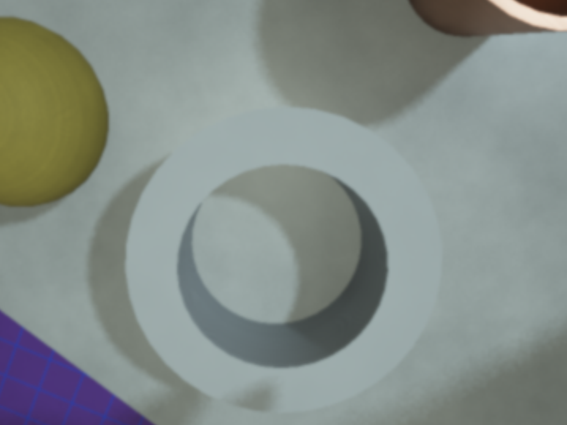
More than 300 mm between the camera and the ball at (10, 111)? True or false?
false

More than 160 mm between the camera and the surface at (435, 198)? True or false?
true

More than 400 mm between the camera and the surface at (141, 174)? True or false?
false

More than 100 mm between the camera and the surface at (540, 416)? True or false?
true

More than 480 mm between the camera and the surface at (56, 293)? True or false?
false

